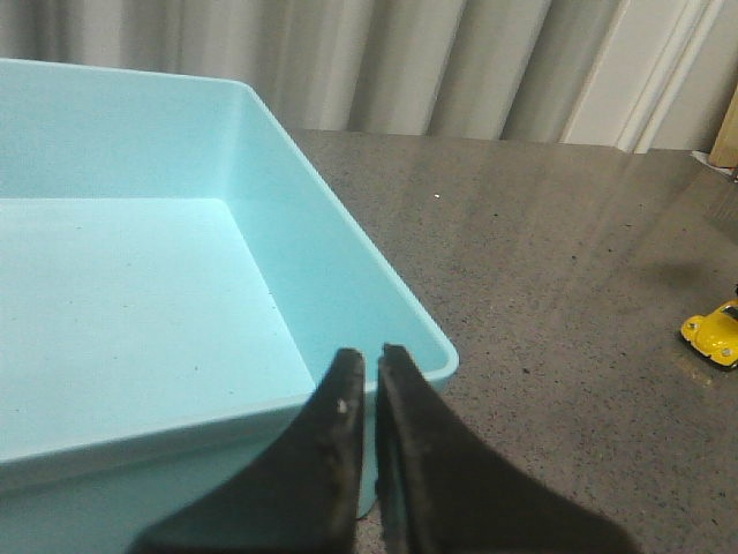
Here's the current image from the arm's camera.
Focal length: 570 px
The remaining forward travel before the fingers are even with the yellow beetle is 31.1 centimetres.
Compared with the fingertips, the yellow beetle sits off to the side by 28.0 centimetres right.
